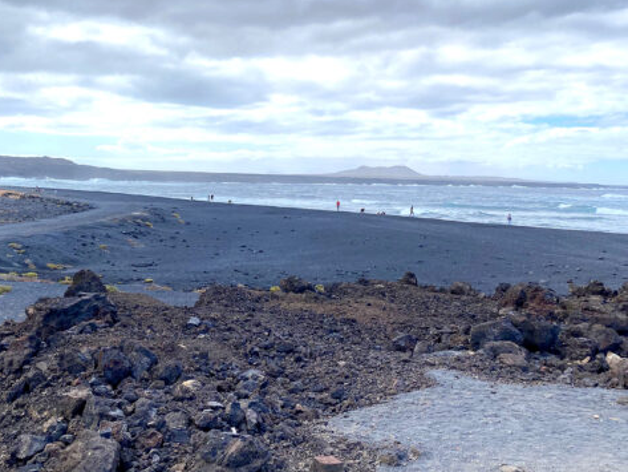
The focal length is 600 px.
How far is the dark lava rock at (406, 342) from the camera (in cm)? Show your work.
Endpoints: (391, 343), (417, 343)
Physical size ≈ 37.1 cm
Size in pixels = 417 - 391 = 26 px
Depth = focal length * physical size / size in pixels = 600 * 37.1 / 26 = 856.2 cm
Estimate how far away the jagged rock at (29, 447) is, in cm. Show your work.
Endpoints: (14, 447), (45, 447)
Physical size ≈ 24.0 cm
Size in pixels = 45 - 14 = 31 px
Depth = focal length * physical size / size in pixels = 600 * 24.0 / 31 = 464.5 cm
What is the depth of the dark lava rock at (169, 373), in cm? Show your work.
Endpoints: (156, 373), (182, 373)
Physical size ≈ 24.3 cm
Size in pixels = 182 - 156 = 26 px
Depth = focal length * physical size / size in pixels = 600 * 24.3 / 26 = 560.8 cm
